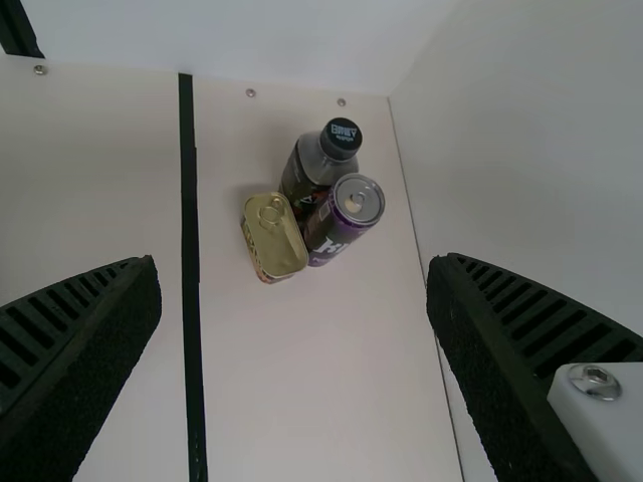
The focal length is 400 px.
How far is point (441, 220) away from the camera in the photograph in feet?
1.735

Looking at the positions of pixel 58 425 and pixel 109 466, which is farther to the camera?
pixel 109 466

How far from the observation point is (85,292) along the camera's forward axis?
91mm

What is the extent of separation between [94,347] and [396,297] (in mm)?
480

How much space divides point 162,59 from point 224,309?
33.5cm

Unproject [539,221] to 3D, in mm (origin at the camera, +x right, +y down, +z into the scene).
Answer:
(214, -19, 387)

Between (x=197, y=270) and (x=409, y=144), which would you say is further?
(x=409, y=144)

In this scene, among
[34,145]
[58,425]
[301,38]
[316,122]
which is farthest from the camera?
[316,122]

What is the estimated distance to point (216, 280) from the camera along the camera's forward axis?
46.3 cm

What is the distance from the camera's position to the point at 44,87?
47.1cm

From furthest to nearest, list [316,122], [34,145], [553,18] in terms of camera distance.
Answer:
[316,122], [34,145], [553,18]

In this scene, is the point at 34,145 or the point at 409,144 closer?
the point at 34,145

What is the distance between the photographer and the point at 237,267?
1.562 feet

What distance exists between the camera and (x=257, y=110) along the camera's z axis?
558 millimetres

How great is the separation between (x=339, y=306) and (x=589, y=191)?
0.295m

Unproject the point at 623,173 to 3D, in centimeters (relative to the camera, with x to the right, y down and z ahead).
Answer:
(24.1, -5.4, 31.3)

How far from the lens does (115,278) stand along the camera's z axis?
98 mm

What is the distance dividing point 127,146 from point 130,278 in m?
0.445

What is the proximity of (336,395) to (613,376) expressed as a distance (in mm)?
435

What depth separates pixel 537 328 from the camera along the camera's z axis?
0.257ft

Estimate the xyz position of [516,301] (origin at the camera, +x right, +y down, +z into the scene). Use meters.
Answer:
(0.043, 0.013, 0.086)

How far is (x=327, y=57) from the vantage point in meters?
0.549

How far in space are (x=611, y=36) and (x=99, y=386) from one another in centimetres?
41.6
